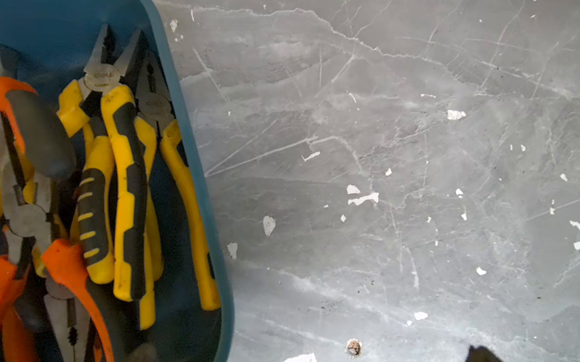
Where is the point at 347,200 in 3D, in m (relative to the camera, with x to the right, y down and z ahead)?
(0.043, 0.014, 0.229)

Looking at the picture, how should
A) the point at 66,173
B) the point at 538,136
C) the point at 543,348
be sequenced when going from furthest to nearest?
the point at 538,136 → the point at 543,348 → the point at 66,173

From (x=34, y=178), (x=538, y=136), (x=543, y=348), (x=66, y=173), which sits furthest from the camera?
(x=538, y=136)

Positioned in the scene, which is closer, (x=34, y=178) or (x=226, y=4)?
(x=34, y=178)

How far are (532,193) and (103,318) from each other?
0.292 metres

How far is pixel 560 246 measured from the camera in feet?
0.724

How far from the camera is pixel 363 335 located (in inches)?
8.31

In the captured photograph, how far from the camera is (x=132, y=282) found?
16.2cm

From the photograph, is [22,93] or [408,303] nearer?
[22,93]

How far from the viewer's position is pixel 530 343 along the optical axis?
0.684ft

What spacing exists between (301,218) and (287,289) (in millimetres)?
47

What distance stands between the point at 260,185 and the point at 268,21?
0.127 meters

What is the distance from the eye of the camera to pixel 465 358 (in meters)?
0.207

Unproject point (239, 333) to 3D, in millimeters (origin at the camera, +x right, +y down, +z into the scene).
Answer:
(-33, 96, 213)

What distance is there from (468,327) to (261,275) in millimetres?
148

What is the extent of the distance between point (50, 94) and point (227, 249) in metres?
0.172

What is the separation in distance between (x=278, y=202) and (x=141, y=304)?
10.3cm

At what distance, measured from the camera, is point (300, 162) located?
23.6cm

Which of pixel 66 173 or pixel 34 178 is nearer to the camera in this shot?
pixel 66 173

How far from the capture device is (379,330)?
212mm

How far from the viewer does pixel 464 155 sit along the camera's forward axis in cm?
23.5

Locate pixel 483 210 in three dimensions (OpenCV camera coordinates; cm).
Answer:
(14.5, 2.1, 22.7)

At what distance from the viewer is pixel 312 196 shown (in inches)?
9.07
